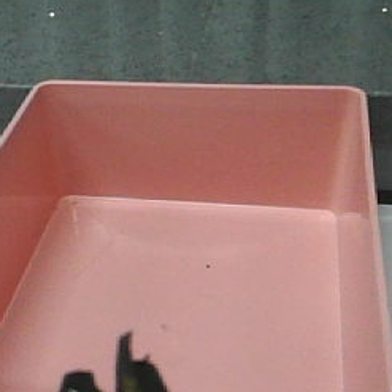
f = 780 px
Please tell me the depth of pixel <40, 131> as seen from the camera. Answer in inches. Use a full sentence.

The range from the camera to pixel <40, 131> is 22.5 inches.

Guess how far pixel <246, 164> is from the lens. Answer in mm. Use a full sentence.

Pixel <246, 164> lies at roughly 596 millimetres from the camera.

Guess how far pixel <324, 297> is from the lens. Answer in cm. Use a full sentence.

Relative to the camera, pixel <324, 297> sits at a depth of 52.8 centimetres.

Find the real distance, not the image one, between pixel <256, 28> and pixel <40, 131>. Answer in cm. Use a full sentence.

From pixel <256, 28> to pixel <40, 131> it is 22.2 centimetres.

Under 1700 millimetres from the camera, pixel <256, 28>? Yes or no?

yes

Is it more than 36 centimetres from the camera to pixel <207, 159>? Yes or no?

yes

